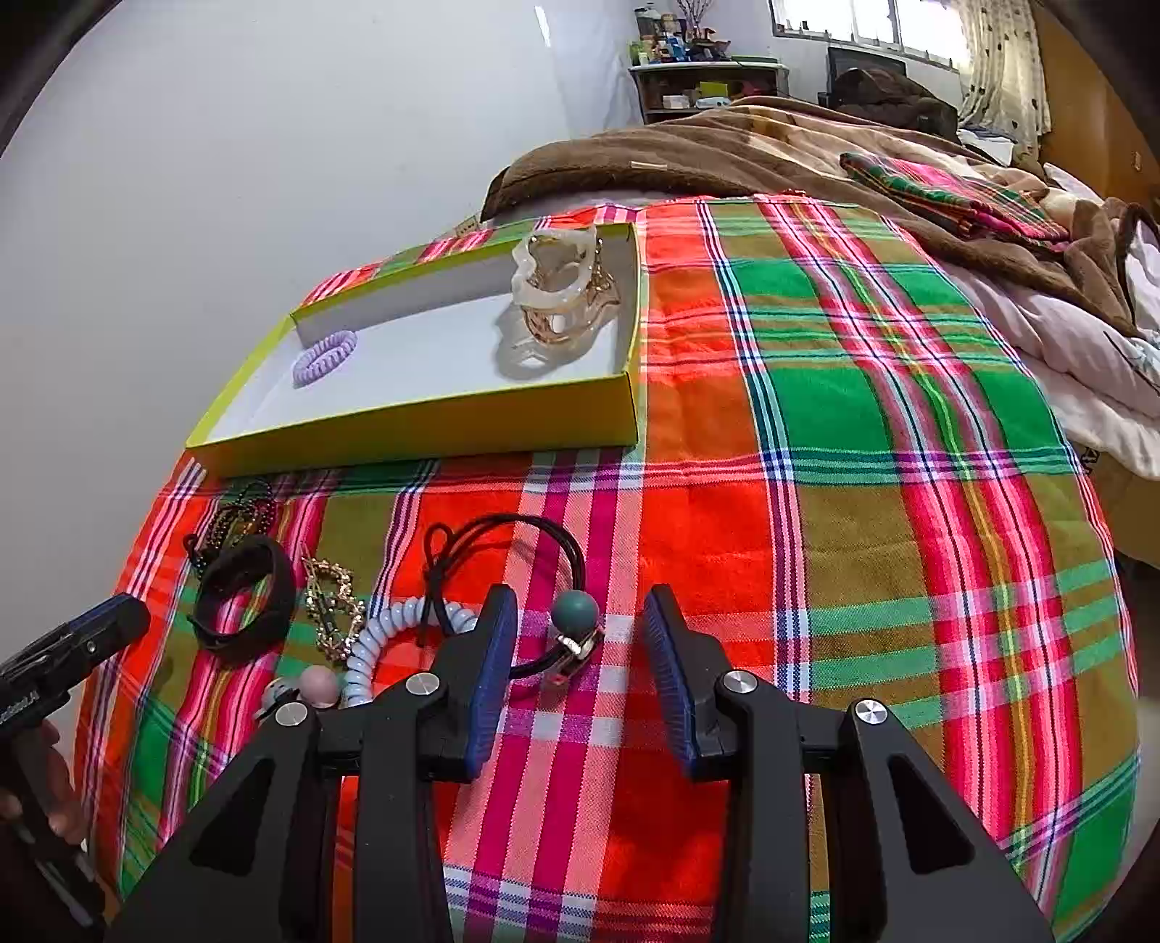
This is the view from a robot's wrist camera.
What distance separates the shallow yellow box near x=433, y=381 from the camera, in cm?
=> 21.9 centimetres
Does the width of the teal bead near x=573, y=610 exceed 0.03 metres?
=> no
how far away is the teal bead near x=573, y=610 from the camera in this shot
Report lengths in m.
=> 0.117 metres
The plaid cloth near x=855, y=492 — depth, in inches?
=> 5.1 inches
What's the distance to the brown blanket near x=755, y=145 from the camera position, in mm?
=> 473 millimetres
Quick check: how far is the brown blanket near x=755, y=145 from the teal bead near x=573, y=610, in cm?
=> 69.2 centimetres
